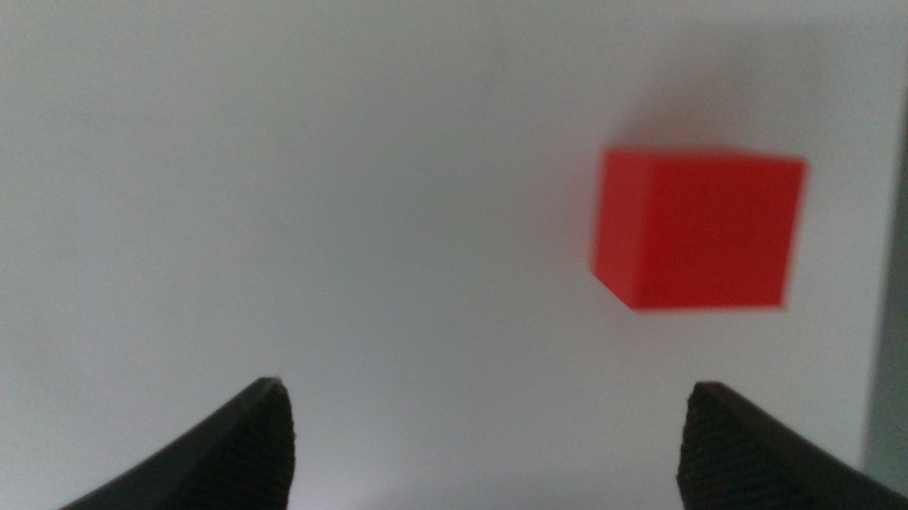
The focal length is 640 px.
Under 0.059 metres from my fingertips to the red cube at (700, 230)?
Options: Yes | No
No
